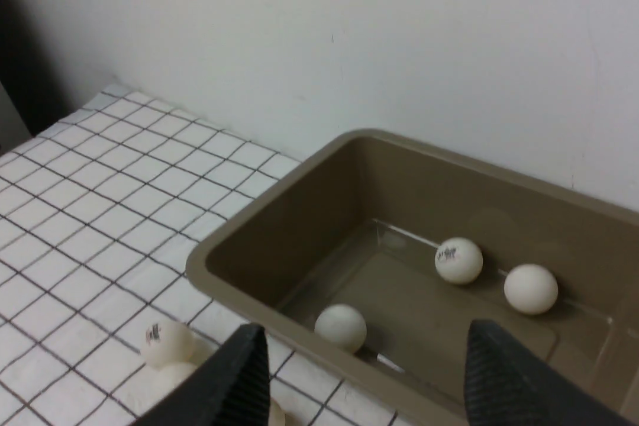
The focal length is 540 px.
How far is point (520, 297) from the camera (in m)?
0.42
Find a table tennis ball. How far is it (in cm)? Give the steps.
Position in the image: (459, 261)
Opposite edges: (442, 244), (476, 277)
Size in the image = sqrt((476 - 442)**2 + (277 - 244)**2) = 47 px
Physical size ~ 4.0 cm
Depth = focal length * physical size / size in the image = 540 * 4.0 / 47 = 46.0 cm
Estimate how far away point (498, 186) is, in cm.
43.0
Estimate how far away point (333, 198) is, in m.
0.49
